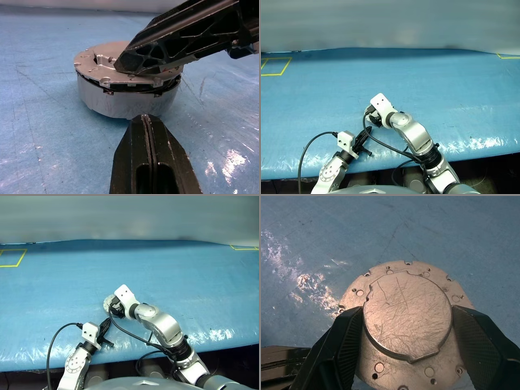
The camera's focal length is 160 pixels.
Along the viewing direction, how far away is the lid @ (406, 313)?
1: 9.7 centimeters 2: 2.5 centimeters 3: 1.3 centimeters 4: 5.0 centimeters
1
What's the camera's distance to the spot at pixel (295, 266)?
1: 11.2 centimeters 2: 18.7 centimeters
2
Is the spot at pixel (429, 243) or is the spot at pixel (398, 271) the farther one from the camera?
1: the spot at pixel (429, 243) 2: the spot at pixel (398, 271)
1
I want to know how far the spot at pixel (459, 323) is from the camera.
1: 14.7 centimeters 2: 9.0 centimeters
2
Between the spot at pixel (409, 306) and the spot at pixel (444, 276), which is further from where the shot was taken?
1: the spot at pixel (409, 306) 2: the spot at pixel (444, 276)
2
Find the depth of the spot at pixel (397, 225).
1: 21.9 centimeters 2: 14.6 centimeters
1
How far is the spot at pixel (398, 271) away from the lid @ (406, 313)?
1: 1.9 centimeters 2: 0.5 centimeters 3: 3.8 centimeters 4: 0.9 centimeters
3
